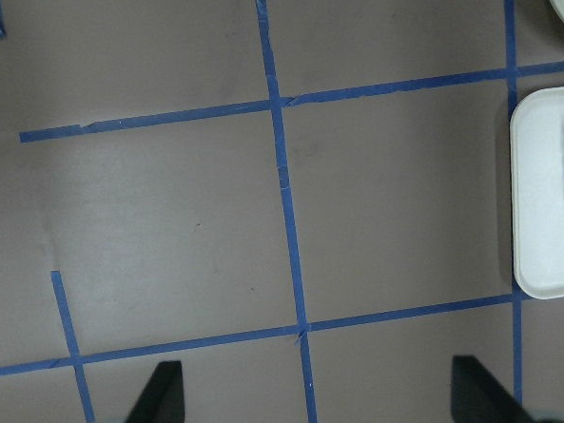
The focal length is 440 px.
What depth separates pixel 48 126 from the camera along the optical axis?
425 mm

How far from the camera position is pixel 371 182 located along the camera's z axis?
45.4cm

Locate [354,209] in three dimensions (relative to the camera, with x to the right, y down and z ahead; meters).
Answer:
(0.075, -0.002, 0.459)

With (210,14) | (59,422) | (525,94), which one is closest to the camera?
(210,14)

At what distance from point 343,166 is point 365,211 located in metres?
0.052

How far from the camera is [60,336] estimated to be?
1.533 ft

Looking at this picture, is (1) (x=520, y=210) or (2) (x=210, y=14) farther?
(1) (x=520, y=210)

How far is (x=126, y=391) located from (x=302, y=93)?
370mm

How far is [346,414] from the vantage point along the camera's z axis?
1.652 feet

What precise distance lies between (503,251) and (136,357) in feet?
1.350

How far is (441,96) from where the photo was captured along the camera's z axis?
1.449ft

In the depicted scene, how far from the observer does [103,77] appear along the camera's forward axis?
420 millimetres

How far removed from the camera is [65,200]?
44.0cm

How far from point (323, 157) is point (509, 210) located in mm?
207

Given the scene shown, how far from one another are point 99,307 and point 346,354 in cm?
27.0

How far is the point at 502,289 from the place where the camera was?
48.5 cm

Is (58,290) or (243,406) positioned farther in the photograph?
(243,406)

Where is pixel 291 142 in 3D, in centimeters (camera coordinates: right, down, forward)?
(1.0, -7.0, 44.2)

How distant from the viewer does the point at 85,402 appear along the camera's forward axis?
48.3 centimetres

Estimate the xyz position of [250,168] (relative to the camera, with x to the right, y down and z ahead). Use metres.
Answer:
(-0.032, -0.043, 0.445)

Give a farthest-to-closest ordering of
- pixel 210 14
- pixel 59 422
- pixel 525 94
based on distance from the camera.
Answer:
pixel 59 422 → pixel 525 94 → pixel 210 14

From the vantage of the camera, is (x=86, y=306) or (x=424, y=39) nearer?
(x=424, y=39)

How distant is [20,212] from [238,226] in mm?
216
